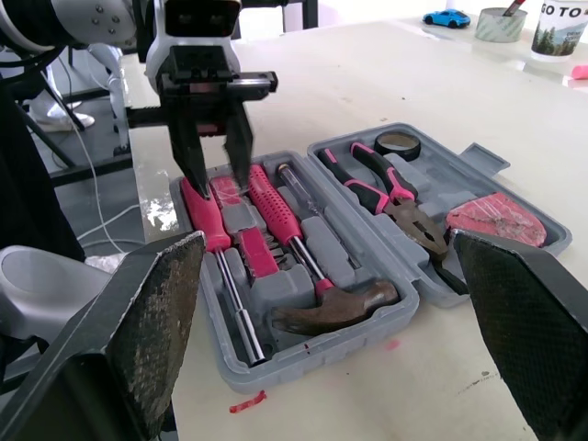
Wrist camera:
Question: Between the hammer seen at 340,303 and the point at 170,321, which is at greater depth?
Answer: hammer seen at 340,303

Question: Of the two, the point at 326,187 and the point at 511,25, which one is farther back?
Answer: point at 511,25

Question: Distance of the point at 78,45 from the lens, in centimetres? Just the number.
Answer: 31.2

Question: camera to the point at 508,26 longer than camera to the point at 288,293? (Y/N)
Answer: Y.

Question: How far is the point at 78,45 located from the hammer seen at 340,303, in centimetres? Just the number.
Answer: 31.3

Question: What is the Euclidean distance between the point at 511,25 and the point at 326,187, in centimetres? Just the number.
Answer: 56.3

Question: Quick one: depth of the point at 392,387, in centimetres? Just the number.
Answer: 19.3

